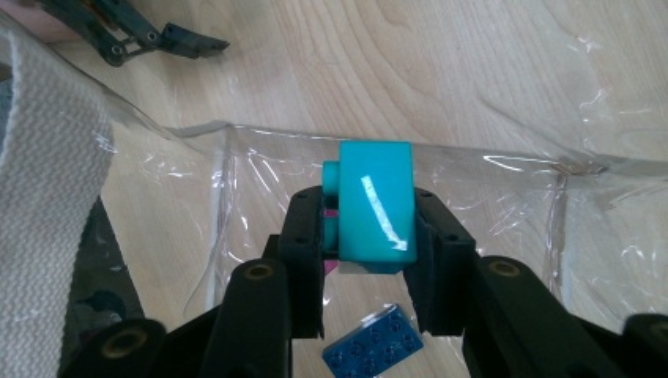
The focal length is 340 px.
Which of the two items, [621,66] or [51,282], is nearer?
[51,282]

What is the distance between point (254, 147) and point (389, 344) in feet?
0.539

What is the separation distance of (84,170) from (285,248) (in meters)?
0.074

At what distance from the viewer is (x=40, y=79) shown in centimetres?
8.6

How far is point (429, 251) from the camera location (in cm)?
8.0

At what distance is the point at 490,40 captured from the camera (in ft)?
0.737

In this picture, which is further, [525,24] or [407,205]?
[525,24]

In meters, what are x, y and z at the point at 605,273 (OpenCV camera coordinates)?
(0.178, 0.055, 0.222)

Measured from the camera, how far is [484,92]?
0.226m

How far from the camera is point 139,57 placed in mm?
251

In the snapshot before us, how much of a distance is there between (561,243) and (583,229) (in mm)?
17

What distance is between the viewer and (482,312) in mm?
66

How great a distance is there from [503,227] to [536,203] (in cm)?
2.6

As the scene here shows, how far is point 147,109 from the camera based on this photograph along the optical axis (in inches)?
9.93

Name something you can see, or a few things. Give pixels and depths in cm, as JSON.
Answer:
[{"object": "teal block", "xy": [375, 203], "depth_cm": 9.4}]

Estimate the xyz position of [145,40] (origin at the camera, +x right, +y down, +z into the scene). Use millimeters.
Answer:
(-113, -90, 206)

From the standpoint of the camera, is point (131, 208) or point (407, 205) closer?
point (407, 205)

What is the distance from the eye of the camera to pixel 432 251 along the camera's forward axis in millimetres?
78
